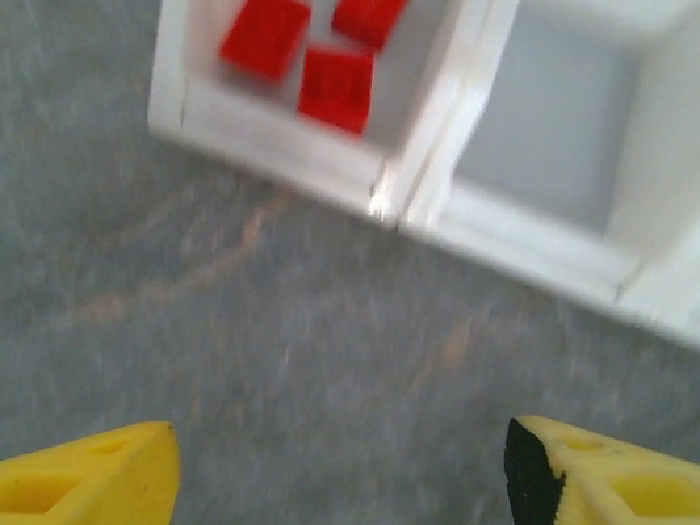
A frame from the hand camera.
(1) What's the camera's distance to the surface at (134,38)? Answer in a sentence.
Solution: The camera is separated from the surface at (134,38) by 266 millimeters.
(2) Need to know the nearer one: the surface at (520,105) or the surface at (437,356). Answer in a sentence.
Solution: Between the surface at (520,105) and the surface at (437,356), the one more in the foreground is the surface at (437,356).
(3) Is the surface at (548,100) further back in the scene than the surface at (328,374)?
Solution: Yep.
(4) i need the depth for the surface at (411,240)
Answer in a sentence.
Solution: Seen from the camera, the surface at (411,240) lies at a depth of 264 millimeters.
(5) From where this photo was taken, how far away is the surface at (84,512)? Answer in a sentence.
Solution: The distance from the camera to the surface at (84,512) comes out to 65 millimeters.
